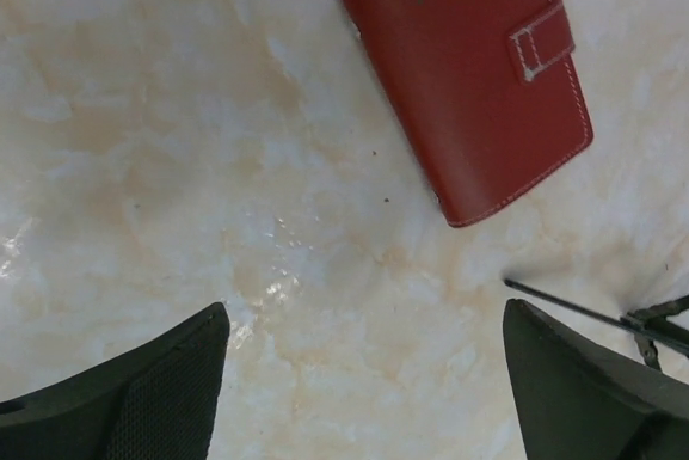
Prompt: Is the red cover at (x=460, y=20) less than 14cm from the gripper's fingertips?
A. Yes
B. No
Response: A.

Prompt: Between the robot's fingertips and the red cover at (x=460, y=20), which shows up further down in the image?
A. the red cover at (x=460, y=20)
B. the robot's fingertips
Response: B.

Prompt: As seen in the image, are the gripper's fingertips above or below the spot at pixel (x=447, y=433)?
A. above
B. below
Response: A.

